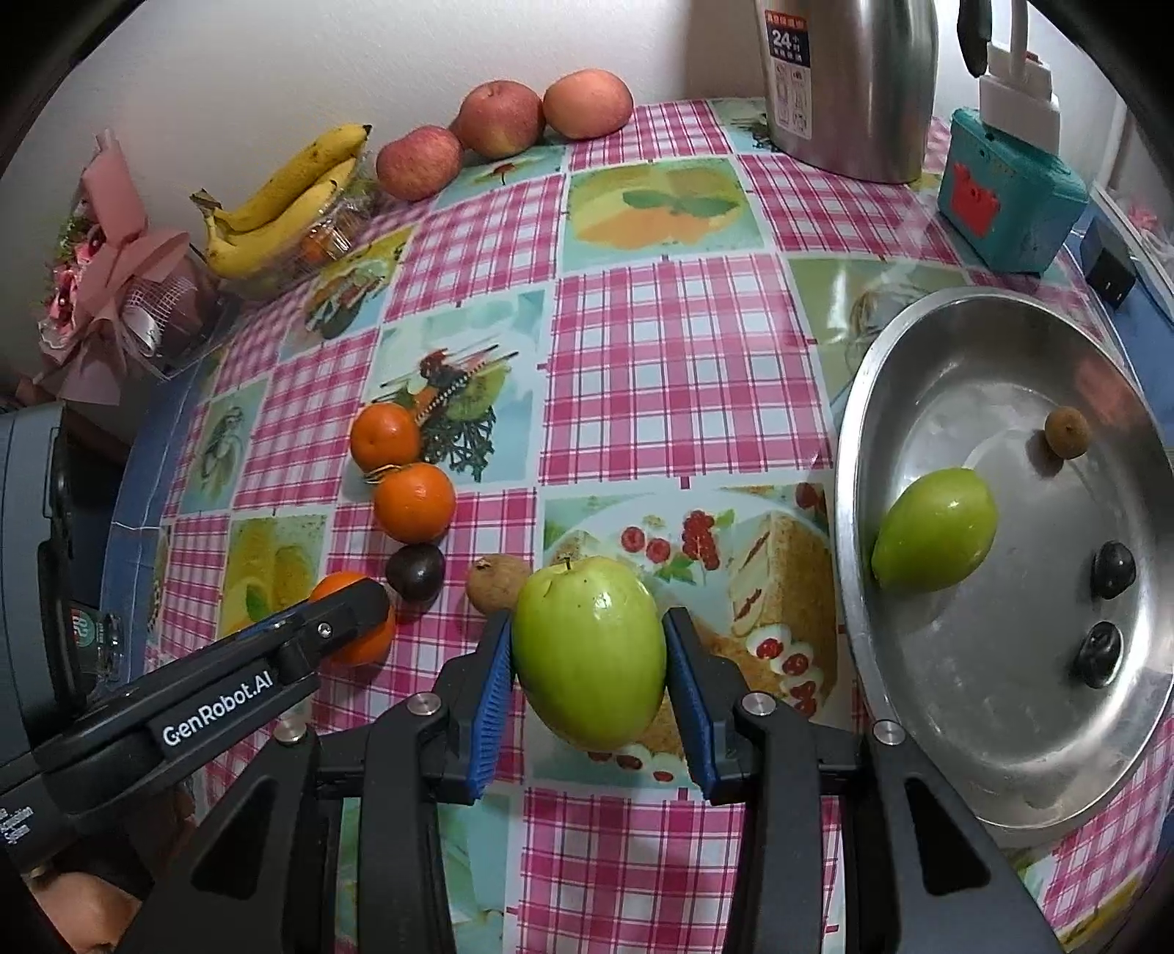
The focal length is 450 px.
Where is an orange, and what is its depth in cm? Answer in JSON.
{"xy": [413, 498], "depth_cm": 16.9}
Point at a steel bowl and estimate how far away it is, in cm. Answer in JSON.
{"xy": [960, 382], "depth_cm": 14.4}
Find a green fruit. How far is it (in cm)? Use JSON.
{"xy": [935, 538], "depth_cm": 11.0}
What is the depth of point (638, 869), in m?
0.126
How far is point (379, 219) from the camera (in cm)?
33.2
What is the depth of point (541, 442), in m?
0.195
